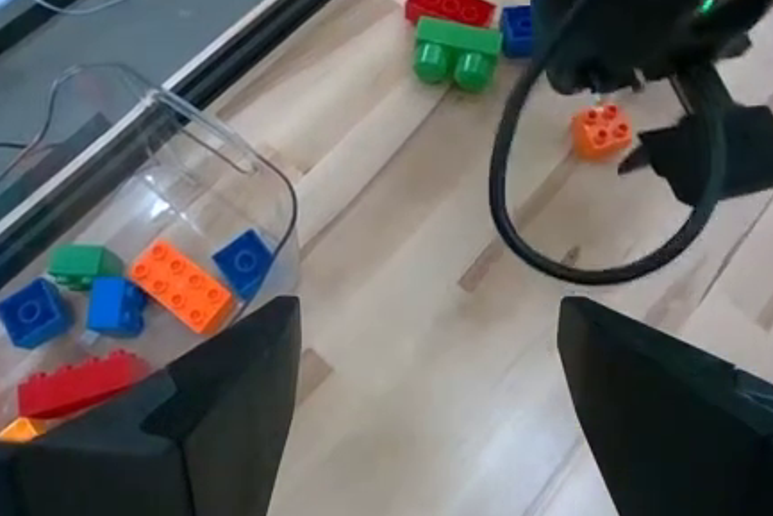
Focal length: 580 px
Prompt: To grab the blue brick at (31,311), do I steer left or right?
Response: left

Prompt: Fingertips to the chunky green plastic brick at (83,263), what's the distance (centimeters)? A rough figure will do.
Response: 31 centimeters

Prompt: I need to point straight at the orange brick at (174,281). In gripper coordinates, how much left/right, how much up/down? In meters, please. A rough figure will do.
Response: left: 0.14 meters, down: 0.11 meters

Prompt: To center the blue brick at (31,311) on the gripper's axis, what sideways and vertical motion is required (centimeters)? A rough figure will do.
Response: left: 23 centimeters, down: 12 centimeters

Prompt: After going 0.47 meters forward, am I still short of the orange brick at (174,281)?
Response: no

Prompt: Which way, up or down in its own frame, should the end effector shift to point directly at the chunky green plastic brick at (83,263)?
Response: down

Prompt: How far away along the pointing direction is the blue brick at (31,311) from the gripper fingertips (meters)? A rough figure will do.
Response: 0.22 meters

